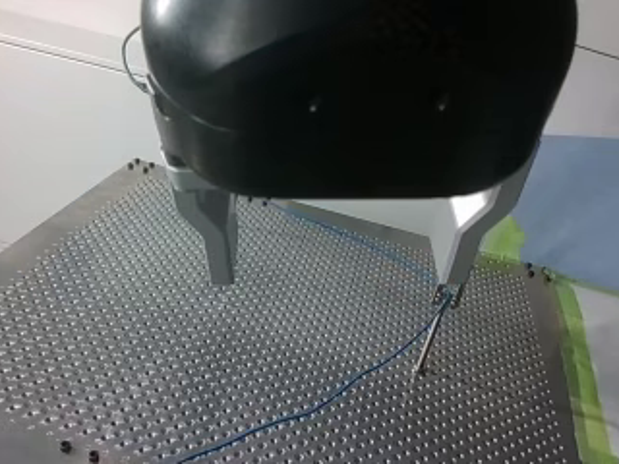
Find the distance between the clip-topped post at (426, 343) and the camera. 746 mm
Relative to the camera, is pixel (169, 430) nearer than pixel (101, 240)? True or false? true
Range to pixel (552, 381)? 801 mm
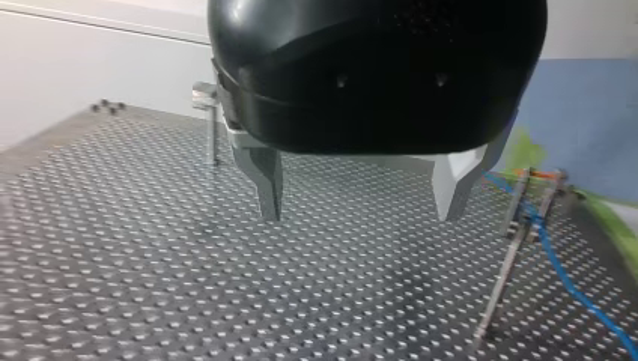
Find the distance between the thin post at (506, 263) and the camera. 388 mm
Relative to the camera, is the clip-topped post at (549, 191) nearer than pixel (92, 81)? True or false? true
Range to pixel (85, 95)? 1307 mm
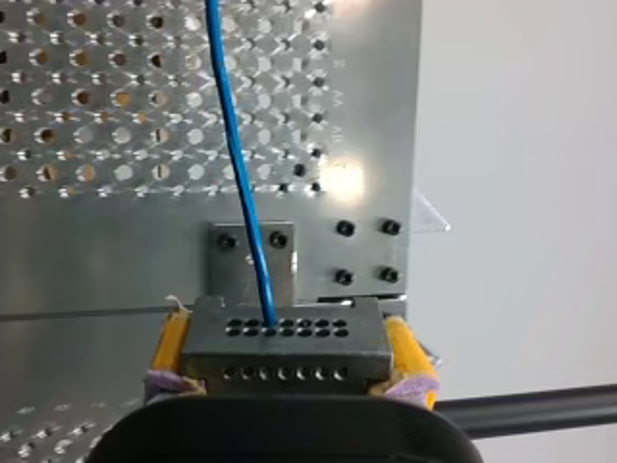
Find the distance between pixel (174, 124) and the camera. 321 mm
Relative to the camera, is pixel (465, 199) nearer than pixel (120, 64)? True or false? false
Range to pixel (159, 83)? 316 mm
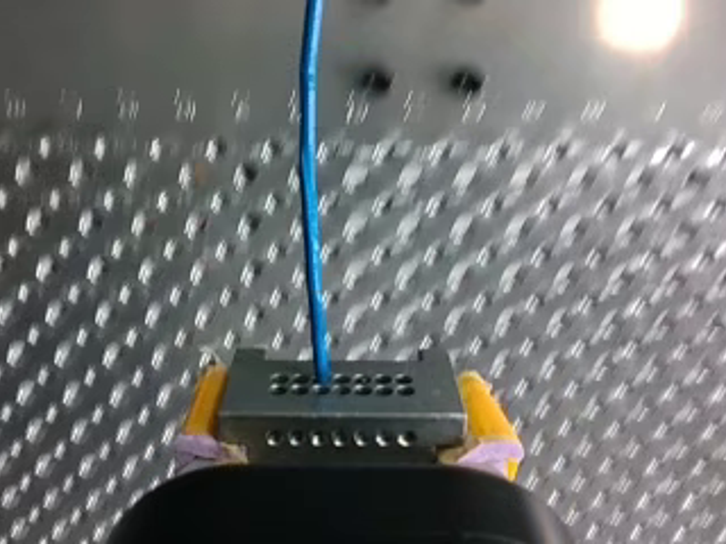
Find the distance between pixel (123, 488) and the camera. 308 mm
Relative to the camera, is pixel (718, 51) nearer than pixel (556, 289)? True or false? true
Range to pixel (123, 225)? 255 mm
